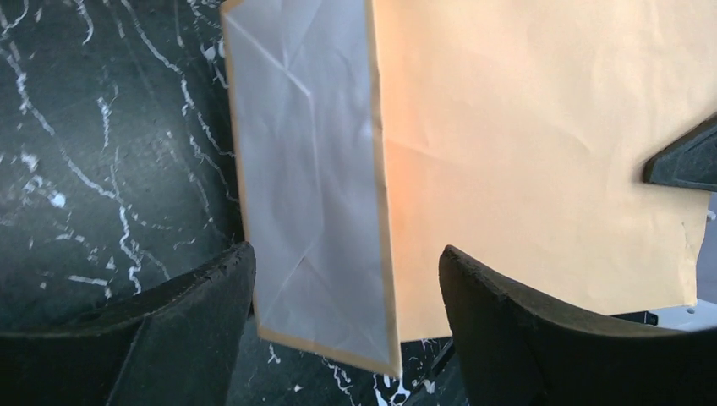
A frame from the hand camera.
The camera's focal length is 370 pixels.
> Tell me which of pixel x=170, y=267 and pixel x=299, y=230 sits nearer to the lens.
Pixel x=299, y=230, I think.
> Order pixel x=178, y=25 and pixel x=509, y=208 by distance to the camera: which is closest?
pixel x=509, y=208
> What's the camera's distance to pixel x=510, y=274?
About 19.8 cm from the camera.
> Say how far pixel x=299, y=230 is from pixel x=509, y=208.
About 11.1 cm, straight-line.
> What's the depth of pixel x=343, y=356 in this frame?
Roughly 17.6 cm.
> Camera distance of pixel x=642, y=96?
18.3 cm or so.
